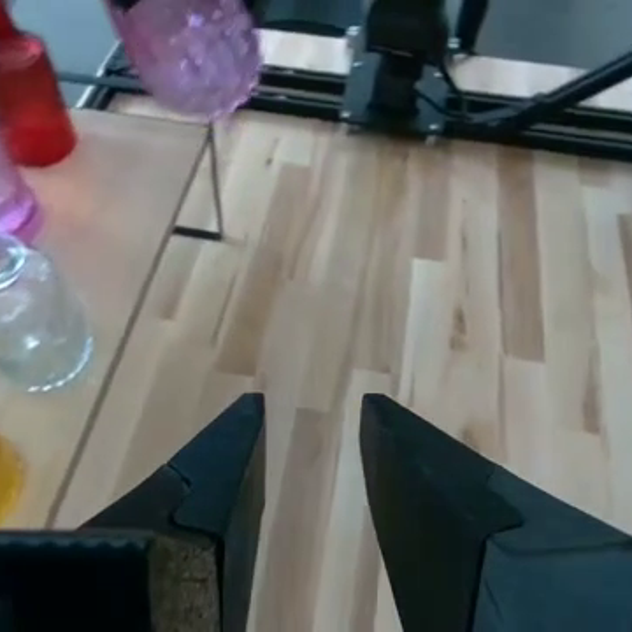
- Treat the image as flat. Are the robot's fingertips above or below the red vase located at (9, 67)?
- Below
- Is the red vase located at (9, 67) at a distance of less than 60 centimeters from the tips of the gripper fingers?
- Yep
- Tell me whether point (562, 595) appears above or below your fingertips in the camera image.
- Below
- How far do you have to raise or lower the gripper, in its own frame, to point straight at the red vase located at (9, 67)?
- Up: 8.8 centimeters
